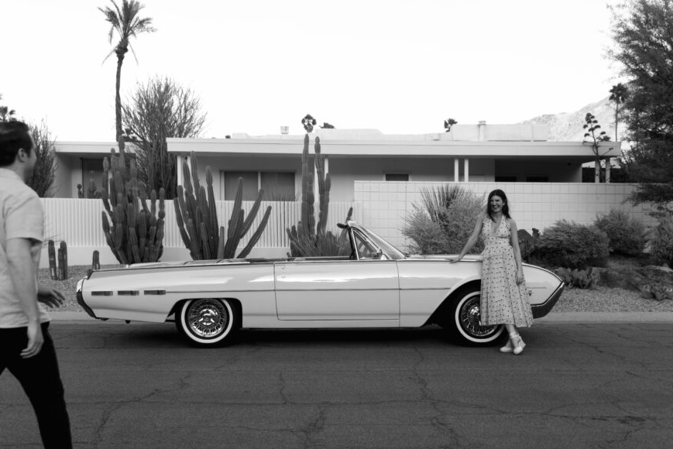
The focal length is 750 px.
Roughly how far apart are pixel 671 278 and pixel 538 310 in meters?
6.28

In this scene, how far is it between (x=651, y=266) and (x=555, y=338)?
20.6ft

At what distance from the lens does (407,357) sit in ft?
26.0

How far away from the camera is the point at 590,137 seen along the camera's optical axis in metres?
22.6

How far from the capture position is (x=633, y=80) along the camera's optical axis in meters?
16.2

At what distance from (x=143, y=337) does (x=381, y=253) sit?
10.7 ft

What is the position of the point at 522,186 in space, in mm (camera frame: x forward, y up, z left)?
(17745, 905, -4395)

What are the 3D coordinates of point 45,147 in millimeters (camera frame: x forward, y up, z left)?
(24032, 2459, 9299)

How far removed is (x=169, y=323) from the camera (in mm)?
10652

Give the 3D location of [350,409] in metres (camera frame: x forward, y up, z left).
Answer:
(5.83, -1.44, -0.11)

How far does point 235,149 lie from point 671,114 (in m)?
10.8

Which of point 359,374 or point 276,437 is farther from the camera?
point 359,374

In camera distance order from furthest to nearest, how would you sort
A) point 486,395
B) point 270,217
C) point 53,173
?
point 53,173 > point 270,217 > point 486,395

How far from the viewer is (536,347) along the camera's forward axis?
8569mm

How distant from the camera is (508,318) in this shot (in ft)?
26.1

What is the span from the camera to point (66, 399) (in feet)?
20.0

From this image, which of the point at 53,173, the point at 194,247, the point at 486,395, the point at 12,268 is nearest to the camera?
the point at 12,268

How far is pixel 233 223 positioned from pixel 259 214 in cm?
305

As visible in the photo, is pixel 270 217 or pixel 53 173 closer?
pixel 270 217

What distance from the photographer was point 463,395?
6231 mm

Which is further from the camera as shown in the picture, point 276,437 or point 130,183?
point 130,183

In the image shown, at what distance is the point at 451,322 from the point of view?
336 inches

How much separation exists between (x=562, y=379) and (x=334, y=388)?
2.12m
